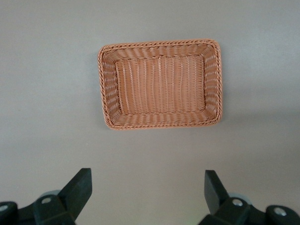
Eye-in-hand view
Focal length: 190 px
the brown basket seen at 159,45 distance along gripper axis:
38.9 centimetres
